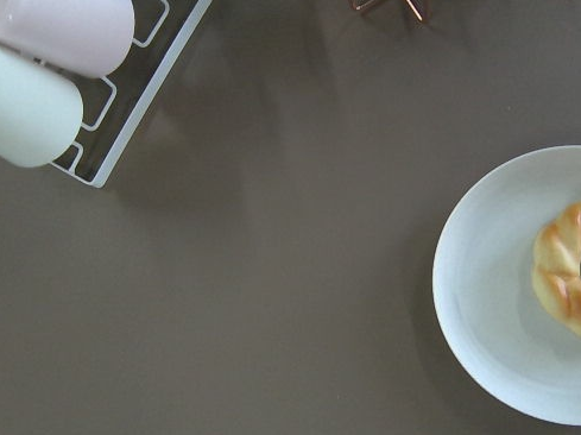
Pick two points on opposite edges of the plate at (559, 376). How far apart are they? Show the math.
Physical span ≈ 20.0 cm
Edges: (580, 146), (580, 424)
Apparent span = 424 − 146 = 278 px
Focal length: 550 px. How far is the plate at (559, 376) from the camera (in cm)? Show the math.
Depth = focal length × physical span / apparent span = 550 × 20.0 / 278 = 39.6 cm
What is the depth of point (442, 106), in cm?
44.3
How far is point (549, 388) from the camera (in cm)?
40.2
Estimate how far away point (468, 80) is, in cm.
44.2
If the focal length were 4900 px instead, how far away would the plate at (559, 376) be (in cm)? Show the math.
Depth = focal length × physical span / apparent span = 4900 × 20.0 / 278 = 352.5 cm
